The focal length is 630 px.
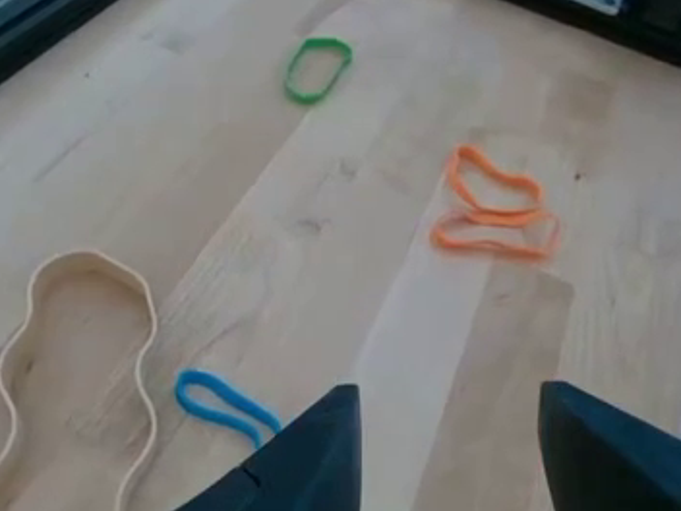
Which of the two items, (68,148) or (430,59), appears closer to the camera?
(68,148)

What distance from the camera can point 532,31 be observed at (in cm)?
51.1

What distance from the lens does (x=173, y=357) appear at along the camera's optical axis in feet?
0.940

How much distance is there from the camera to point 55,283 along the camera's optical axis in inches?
11.80

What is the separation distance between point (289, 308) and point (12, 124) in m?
0.191

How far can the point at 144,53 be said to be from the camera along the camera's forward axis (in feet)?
1.379

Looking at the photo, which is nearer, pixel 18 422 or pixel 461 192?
pixel 18 422

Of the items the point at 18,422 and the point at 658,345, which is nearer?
the point at 18,422

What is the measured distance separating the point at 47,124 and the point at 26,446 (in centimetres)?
19.1

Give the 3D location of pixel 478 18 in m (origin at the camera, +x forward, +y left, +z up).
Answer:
(0.511, -0.113, 0.192)

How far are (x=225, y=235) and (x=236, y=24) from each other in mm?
195

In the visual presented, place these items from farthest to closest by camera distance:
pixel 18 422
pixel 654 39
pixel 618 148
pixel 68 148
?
pixel 654 39 > pixel 618 148 > pixel 68 148 > pixel 18 422

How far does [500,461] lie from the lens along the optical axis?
273 mm

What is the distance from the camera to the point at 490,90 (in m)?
0.452

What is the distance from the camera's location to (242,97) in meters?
0.407

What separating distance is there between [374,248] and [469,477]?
0.431 ft

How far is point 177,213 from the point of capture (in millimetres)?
339

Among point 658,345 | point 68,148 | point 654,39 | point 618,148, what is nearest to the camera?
point 658,345

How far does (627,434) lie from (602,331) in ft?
0.890

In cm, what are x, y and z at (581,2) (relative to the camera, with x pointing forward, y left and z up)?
(51.8, -20.1, 21.0)

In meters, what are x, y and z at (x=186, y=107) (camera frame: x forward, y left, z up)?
(0.393, 0.092, 0.089)

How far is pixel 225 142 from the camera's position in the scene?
14.93 inches
